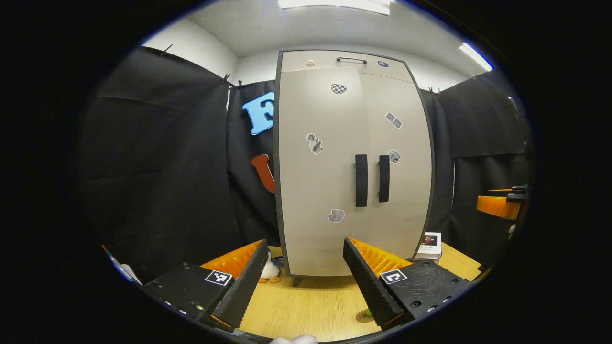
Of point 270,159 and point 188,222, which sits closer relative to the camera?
point 188,222

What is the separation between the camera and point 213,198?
31.07 inches

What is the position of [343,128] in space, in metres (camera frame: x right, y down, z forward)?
(0.086, -0.136, 0.374)

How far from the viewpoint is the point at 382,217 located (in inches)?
15.82

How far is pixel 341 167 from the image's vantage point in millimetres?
380

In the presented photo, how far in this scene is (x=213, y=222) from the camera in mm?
775

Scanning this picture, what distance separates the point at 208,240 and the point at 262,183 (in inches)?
22.59

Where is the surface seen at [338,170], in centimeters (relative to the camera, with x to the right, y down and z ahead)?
(7.3, -1.3, 38.1)

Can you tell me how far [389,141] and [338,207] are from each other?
25.0cm

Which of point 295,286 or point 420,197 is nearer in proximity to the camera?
point 420,197

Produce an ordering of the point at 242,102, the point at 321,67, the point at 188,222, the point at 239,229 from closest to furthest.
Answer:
the point at 321,67, the point at 188,222, the point at 242,102, the point at 239,229

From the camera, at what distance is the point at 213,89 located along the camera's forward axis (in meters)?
0.654

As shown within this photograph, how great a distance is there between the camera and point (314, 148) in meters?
0.382

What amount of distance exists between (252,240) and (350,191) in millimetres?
1059

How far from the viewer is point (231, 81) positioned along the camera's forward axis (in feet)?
2.606

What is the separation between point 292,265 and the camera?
0.411 metres

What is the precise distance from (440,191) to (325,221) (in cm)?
98.9
